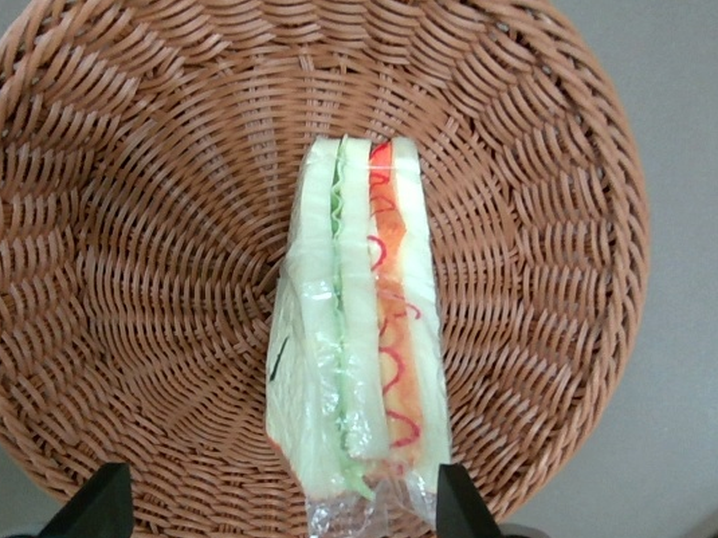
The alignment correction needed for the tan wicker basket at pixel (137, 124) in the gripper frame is 7.2cm left and 12.1cm up.
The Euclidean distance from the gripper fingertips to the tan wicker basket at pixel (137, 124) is 16.7cm.
